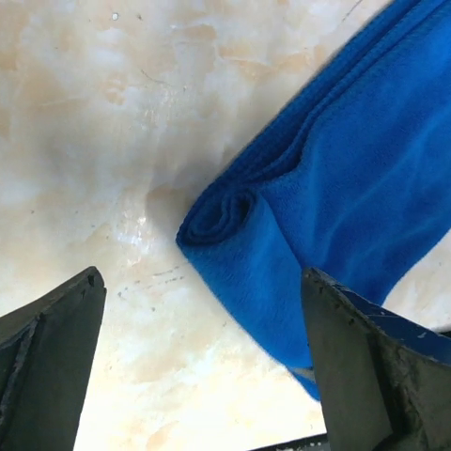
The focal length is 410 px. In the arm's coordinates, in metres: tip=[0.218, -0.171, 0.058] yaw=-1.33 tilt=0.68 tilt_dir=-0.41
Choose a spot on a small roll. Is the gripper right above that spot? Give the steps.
Small roll: at (224, 218)
Where the gripper would land: (154, 234)
Gap right in the picture ~ 0.028 m
Gap up in the picture ~ 0.009 m
Picture right, in the arm's axes = (cos(yaw), sin(yaw)) = (cos(-1.33), sin(-1.33)) = (0.238, -0.971)
Picture up, in the arm's axes = (-sin(yaw), cos(yaw)) = (0.971, 0.238)
Move = gap right * picture right + gap up * picture up = 0.028 * (0.238, -0.971) + 0.009 * (0.971, 0.238) = (0.015, -0.025) m
Target = tip + move = (0.218, -0.171) + (0.015, -0.025) = (0.233, -0.196) m
Distance to move = sqrt(0.015**2 + (-0.025)**2) = 0.029 m
Lined up (within 0.02 m)? 0.029 >= 0.02, so no
